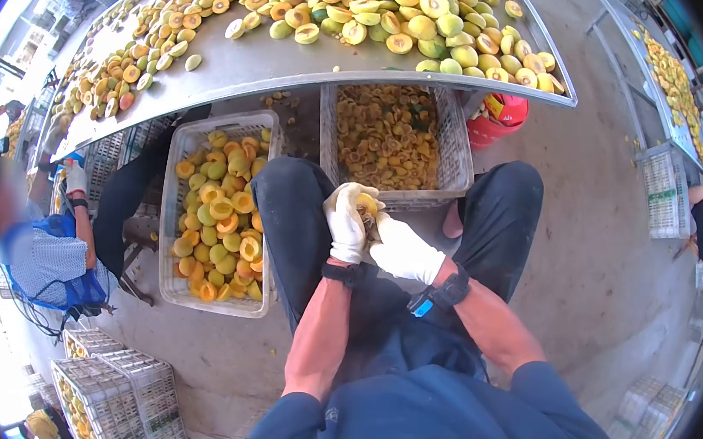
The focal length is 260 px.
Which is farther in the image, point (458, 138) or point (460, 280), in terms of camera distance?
point (458, 138)

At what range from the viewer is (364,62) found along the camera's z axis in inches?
19.08

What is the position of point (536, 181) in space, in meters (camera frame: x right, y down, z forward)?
(0.306, -0.063, 0.349)

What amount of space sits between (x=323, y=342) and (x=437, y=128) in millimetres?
685

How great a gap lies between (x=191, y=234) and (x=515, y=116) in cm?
95.6

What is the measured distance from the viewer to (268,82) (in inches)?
17.45

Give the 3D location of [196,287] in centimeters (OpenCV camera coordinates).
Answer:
(-43.4, 19.2, 62.4)

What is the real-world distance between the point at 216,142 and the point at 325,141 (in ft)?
1.12

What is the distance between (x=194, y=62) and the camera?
506 millimetres

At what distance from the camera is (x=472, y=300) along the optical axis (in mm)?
322

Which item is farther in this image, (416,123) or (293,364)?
(416,123)

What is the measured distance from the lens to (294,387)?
11.79 inches

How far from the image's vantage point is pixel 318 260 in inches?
15.76

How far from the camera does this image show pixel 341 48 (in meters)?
0.49

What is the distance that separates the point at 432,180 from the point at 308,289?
0.56 m

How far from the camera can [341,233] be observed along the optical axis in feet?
1.28

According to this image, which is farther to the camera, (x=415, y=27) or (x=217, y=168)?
(x=217, y=168)

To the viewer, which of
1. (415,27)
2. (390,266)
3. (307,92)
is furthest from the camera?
(307,92)

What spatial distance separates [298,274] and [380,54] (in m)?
0.47

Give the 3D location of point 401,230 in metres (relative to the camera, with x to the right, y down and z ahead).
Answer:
(0.076, 0.017, 0.392)

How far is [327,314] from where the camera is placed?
0.37m

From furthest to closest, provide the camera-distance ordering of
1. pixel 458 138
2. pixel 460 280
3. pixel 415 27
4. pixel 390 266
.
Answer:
pixel 458 138 > pixel 415 27 > pixel 390 266 > pixel 460 280

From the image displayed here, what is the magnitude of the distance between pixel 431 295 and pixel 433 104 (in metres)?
0.64
